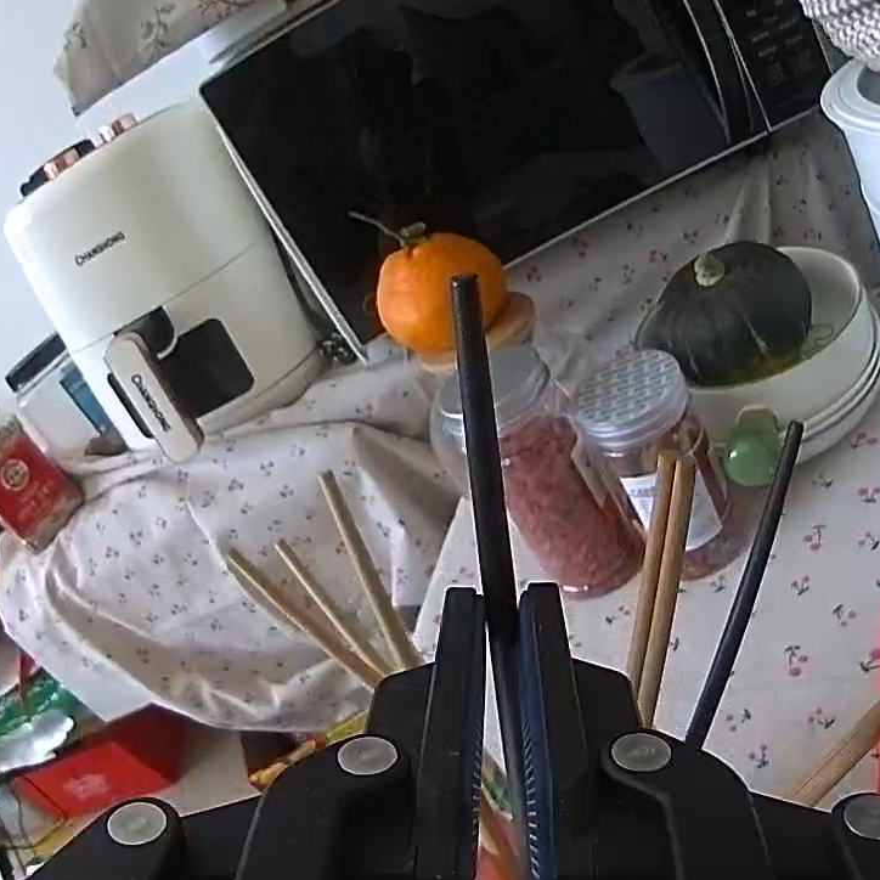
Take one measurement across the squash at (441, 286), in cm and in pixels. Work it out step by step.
Physical size ≈ 7.7 cm
Endpoints: (436, 356), (445, 233)
Size in the image = √((445 - 436)² + (356 - 233)²) = 123 px
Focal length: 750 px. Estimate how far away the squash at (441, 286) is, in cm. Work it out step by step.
Depth = focal length × physical size / size in the image = 750 × 7.7 / 123 = 47.0 cm
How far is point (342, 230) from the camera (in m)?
0.53
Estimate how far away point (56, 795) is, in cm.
88.8
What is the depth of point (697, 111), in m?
0.53
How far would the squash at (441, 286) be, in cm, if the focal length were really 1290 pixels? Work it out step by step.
Depth = focal length × physical size / size in the image = 1290 × 7.7 / 123 = 80.8 cm
